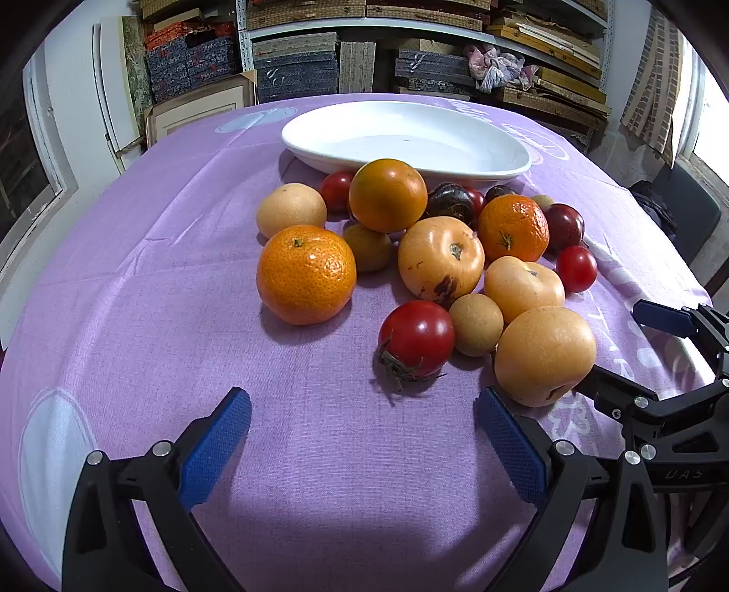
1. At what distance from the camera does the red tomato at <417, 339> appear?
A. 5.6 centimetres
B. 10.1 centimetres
B
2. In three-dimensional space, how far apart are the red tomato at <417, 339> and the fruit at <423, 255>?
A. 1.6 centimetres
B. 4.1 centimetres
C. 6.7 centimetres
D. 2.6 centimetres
B
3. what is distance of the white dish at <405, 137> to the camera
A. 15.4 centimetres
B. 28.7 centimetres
B
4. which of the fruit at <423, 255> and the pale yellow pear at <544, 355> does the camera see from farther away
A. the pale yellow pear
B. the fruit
B
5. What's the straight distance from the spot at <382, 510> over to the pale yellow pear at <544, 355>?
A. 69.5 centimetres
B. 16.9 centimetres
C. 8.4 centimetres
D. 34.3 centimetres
C
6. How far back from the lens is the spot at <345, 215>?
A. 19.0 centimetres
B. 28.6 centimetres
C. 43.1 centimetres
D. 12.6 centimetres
A
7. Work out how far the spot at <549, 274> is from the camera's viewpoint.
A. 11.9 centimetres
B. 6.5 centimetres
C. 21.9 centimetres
A
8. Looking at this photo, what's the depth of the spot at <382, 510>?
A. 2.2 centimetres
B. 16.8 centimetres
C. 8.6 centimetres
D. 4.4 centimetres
C
